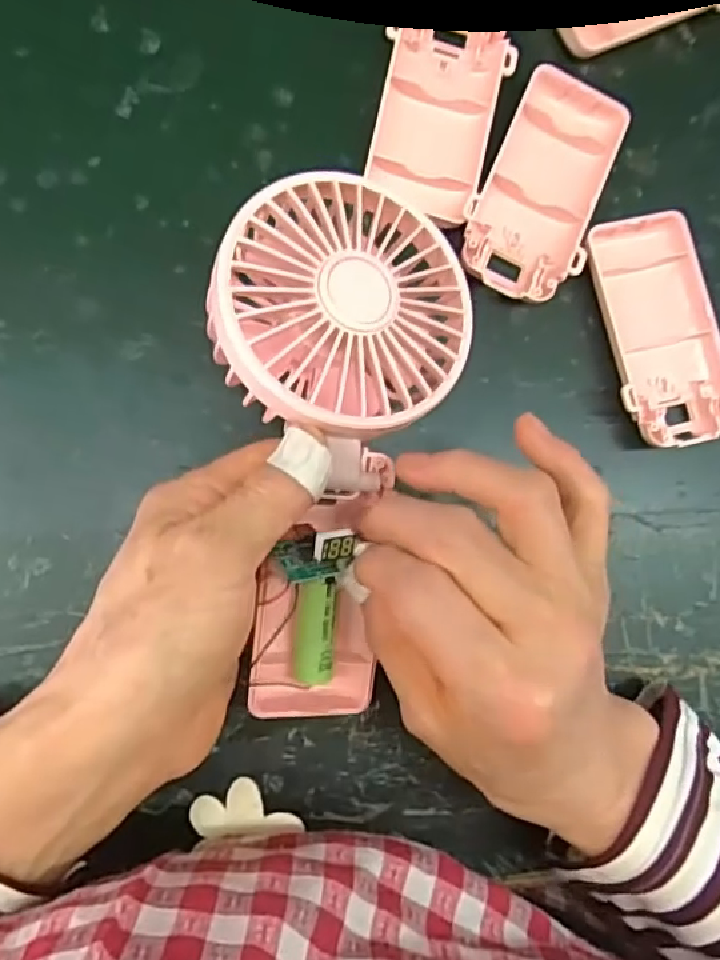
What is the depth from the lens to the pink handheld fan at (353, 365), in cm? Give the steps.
Edge pixels: (340, 170), (340, 714)
Actual span across the view ≈ 18.2 cm
Apparent span = 714 - 170 = 544 px
Focal length ≈ 750 px
Distance from the camera = focal length * actual span / apparent span = 750 * 18.2 / 544 = 25.1 cm
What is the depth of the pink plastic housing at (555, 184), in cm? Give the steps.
Edge pixels: (594, 88), (503, 294)
Actual span across the view ≈ 9.4 cm
Apparent span = sqrt((594 - 503)^2 + (294 - 88)^2) = 225 px
Distance from the camera = focal length * actual span / apparent span = 750 * 9.4 / 225 = 31.3 cm
